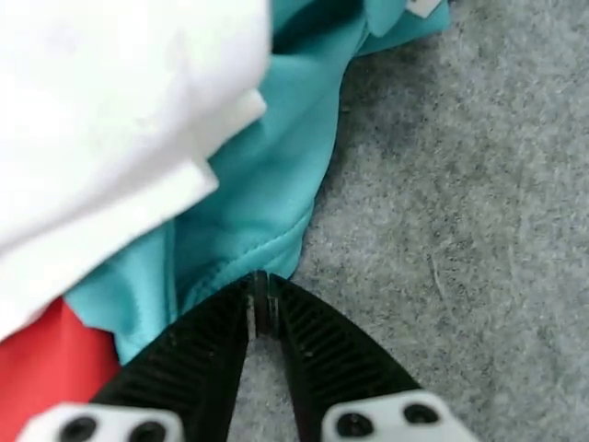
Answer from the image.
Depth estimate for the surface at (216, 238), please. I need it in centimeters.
12.0 cm
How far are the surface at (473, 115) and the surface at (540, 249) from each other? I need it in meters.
0.055 m
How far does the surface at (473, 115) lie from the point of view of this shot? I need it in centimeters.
15.0 cm
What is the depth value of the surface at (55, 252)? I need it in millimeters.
75 mm
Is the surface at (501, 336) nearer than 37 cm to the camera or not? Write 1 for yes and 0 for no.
1
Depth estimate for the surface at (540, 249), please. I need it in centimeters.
15.5 cm
